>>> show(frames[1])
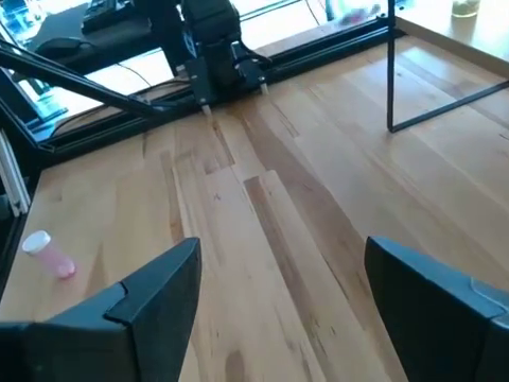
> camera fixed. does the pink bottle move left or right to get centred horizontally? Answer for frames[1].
right
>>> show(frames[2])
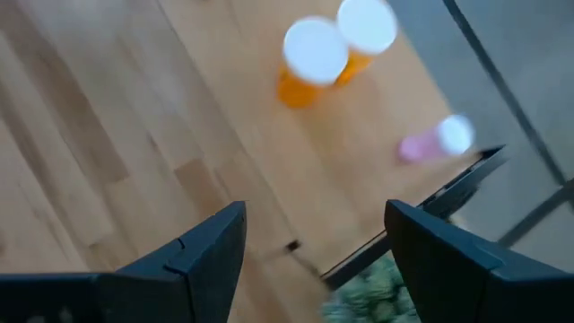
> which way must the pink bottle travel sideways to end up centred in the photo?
left
